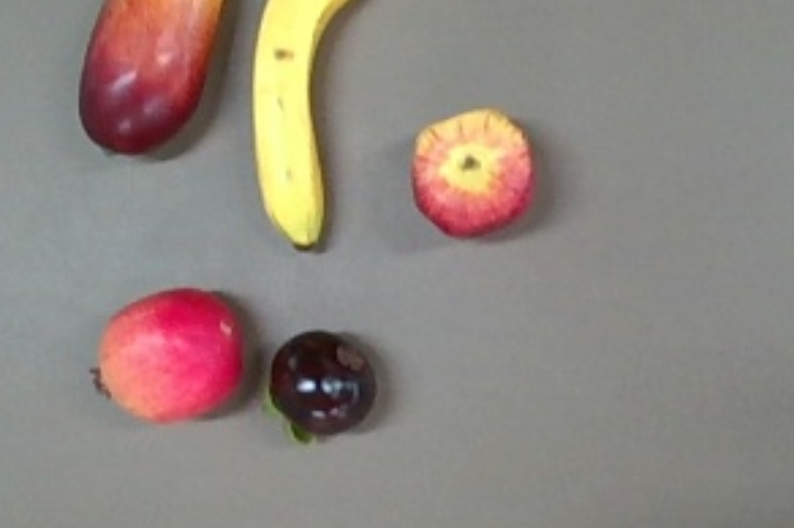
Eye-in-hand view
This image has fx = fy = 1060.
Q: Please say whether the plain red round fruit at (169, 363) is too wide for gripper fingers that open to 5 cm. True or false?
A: true
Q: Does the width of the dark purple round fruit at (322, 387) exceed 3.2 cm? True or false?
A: true
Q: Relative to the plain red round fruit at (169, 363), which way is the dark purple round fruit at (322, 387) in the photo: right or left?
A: right
